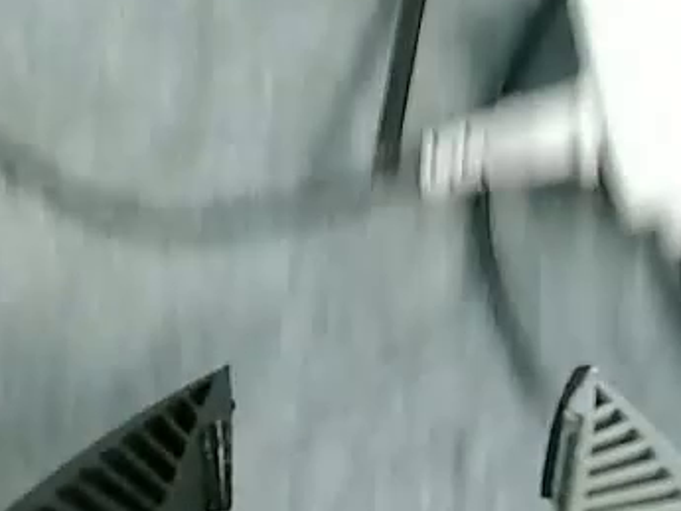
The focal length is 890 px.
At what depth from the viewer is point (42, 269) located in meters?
0.229

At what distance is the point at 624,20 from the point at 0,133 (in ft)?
0.512

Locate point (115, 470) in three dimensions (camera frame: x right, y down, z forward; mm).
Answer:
(-28, 26, 107)

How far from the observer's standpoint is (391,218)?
8.39 inches

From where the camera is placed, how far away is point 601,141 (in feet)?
0.673

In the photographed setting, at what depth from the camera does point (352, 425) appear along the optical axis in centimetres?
21.4

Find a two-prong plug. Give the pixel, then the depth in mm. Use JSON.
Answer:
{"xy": [494, 150], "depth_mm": 209}

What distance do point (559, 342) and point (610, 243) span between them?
2.5 cm

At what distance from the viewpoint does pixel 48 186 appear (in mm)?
229

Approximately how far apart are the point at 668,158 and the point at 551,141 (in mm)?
25

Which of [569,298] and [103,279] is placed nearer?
[569,298]

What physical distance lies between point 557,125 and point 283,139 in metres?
0.064

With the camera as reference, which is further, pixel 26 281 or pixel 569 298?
pixel 26 281

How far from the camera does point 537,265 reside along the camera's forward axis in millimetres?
207

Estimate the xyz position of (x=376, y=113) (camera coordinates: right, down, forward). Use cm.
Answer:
(0.8, -3.4, 21.4)

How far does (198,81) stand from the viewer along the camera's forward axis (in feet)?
0.728

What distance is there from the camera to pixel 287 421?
0.712ft

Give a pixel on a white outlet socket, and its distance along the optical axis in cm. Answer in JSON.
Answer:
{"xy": [654, 75], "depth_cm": 20.3}

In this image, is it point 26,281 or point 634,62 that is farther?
point 26,281
